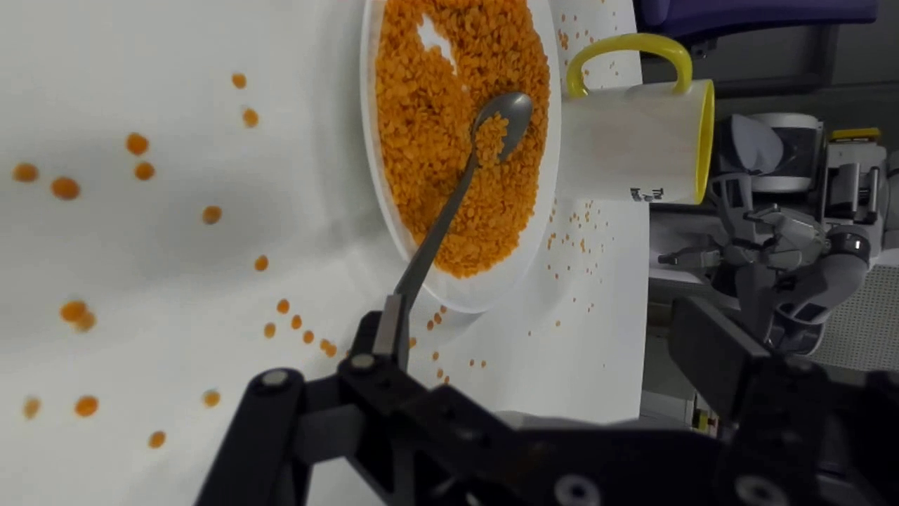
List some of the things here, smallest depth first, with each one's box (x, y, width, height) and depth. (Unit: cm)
- orange lentil: [13, 163, 26, 20]; 9.5 cm
- orange lentil: [22, 397, 19, 23]; 9.9 cm
- orange lentil: [51, 176, 29, 24]; 10.0 cm
- orange lentil: [60, 300, 27, 23]; 10.4 cm
- orange lentil: [74, 395, 24, 22]; 10.7 cm
- orange lentil: [126, 133, 23, 22]; 11.2 cm
- orange lentil: [133, 162, 22, 19]; 11.3 cm
- orange lentil: [202, 206, 20, 19]; 12.8 cm
- orange lentil: [375, 0, 174, 278]; 19.4 cm
- white and yellow mug: [557, 34, 157, 170]; 29.8 cm

